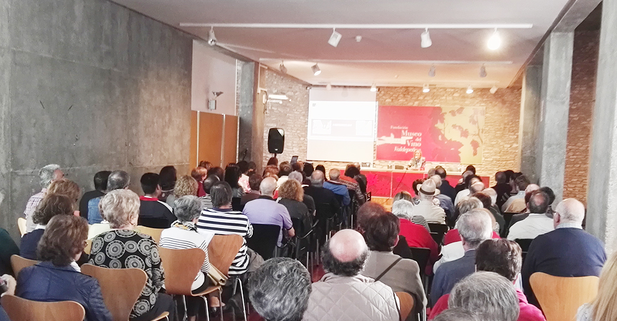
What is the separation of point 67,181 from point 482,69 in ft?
30.8

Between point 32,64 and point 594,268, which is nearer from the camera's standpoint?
point 594,268

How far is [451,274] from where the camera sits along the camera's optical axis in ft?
10.7

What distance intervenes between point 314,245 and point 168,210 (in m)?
3.14

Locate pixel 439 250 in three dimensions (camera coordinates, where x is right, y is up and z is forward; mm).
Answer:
(1263, -869, 5642)

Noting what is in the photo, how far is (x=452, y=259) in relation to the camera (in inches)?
157

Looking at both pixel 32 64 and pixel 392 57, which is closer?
pixel 32 64

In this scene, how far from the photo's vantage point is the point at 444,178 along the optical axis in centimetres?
1056

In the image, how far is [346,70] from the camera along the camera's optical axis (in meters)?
14.8

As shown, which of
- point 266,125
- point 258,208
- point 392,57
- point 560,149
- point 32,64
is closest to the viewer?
point 258,208

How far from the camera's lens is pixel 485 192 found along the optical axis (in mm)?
6592

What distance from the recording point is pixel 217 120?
1245 cm

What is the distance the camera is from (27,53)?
6.69 meters

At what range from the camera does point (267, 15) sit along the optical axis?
859 cm

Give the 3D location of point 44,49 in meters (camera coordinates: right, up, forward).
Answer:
(-3.03, 1.27, 6.98)

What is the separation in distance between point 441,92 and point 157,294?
1547 cm

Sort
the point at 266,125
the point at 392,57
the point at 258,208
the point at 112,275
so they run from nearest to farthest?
the point at 112,275 < the point at 258,208 < the point at 392,57 < the point at 266,125

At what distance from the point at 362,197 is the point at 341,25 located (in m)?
2.96

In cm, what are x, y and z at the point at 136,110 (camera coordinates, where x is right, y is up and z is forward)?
(-258, 76, 903)

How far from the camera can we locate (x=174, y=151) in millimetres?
10348

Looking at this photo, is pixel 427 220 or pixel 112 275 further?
pixel 427 220

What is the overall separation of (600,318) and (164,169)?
4841mm

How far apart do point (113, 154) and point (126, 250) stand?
5131 millimetres
